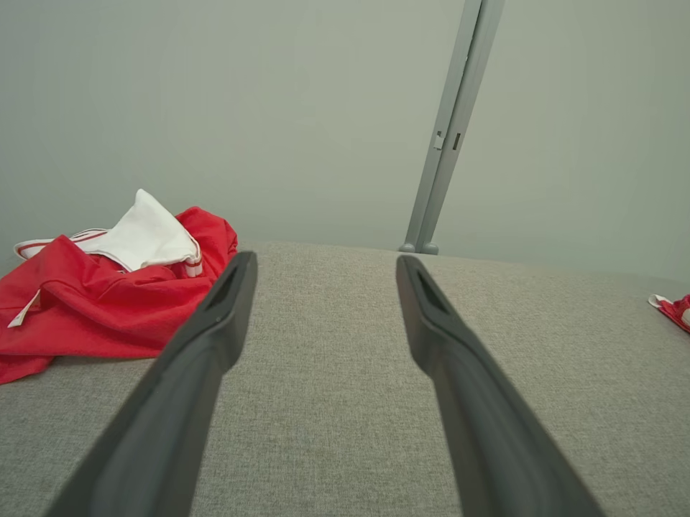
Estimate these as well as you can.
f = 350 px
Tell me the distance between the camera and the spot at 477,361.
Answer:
It's about 3.1in away.
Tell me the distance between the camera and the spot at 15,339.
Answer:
It's about 8.7in away.
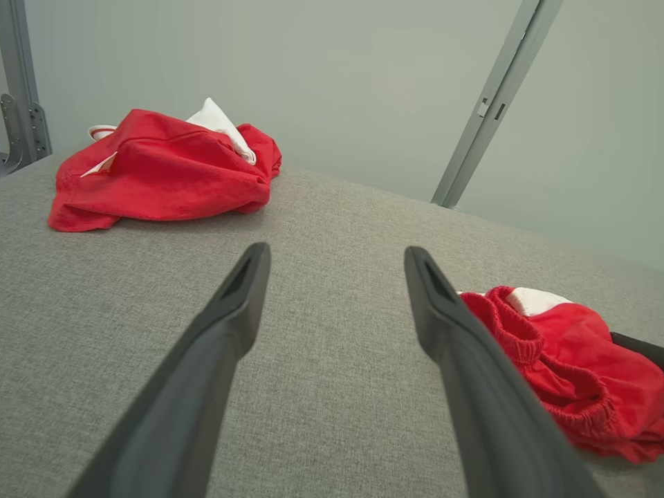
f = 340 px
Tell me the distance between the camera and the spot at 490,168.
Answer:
It's about 29.0in away.
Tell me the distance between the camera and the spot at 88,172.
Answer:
It's about 11.3in away.
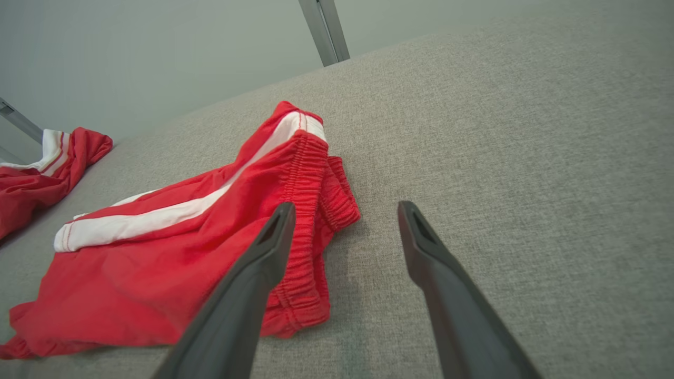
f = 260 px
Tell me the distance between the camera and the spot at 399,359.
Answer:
It's about 4.6in away.
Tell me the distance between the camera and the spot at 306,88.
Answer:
It's about 12.3in away.
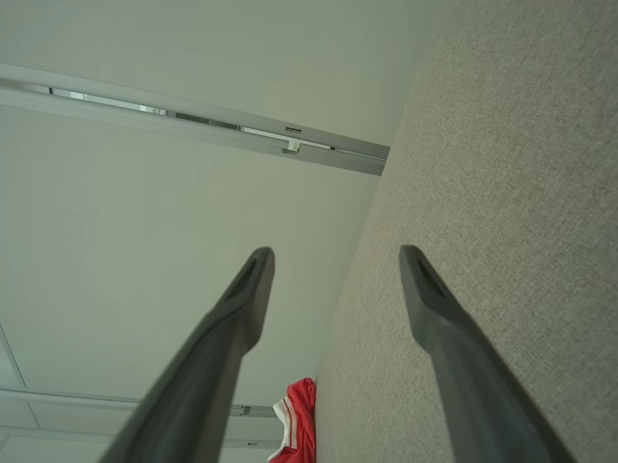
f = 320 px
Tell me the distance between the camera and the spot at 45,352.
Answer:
It's about 36.8in away.
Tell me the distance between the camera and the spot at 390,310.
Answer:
It's about 11.8in away.
